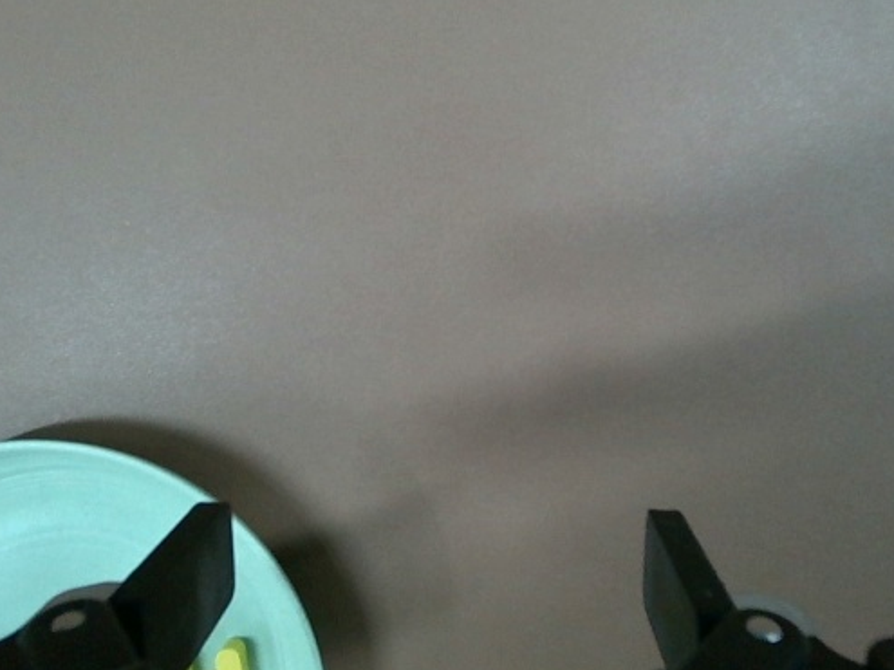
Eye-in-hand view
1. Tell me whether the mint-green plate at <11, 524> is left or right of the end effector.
left
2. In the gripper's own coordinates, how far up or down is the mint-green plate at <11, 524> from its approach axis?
Down 1.5 inches
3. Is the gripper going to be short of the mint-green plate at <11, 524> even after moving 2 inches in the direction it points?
Yes
